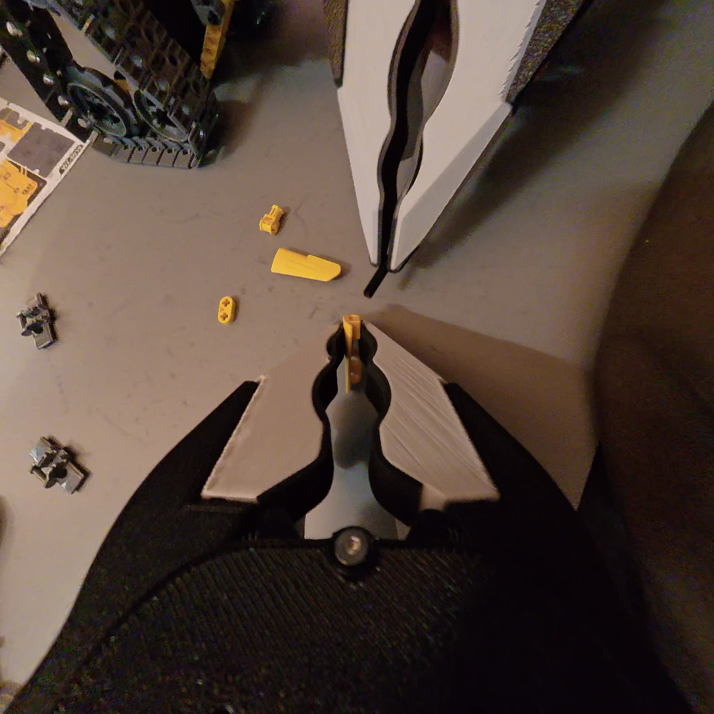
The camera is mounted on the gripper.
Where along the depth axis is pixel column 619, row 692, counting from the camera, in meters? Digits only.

0.04

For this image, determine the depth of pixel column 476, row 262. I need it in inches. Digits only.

6

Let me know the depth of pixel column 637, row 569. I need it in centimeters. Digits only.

11

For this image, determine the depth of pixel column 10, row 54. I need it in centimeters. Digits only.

15

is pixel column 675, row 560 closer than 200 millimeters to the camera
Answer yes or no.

yes

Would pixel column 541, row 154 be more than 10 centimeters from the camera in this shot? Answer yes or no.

yes

